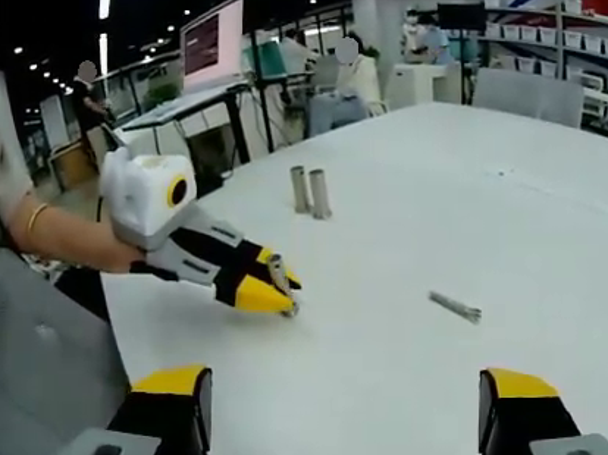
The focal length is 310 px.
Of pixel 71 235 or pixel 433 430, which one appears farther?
pixel 71 235

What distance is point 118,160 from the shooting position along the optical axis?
0.697 ft

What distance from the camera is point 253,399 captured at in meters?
0.205

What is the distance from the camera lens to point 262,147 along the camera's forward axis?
7.411 feet

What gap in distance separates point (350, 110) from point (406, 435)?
2.279 meters

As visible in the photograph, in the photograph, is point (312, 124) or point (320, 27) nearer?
point (312, 124)

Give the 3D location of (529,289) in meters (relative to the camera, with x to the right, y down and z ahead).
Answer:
(0.212, 0.058, 0.235)

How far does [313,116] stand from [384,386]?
2.149 m

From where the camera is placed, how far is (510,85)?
33.55 inches

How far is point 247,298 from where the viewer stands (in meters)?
0.244

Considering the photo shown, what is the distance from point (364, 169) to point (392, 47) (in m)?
5.449

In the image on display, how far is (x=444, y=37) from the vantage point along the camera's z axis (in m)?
3.594

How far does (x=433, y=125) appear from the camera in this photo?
756mm

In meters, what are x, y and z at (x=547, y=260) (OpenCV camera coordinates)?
(0.261, 0.034, 0.261)

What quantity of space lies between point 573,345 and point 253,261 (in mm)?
289

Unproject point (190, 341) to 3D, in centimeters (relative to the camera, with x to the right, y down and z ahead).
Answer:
(-10.9, 10.5, 26.6)

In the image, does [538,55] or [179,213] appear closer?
[179,213]

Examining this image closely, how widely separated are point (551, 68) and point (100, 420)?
221.28 inches

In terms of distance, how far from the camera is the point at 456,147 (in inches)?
23.09

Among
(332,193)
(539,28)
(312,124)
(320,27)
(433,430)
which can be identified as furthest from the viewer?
(320,27)

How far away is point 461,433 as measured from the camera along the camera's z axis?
148 mm

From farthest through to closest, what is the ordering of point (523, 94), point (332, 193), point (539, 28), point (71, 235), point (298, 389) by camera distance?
point (539, 28) > point (523, 94) > point (332, 193) > point (71, 235) > point (298, 389)

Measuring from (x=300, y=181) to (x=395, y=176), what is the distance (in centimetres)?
17.5
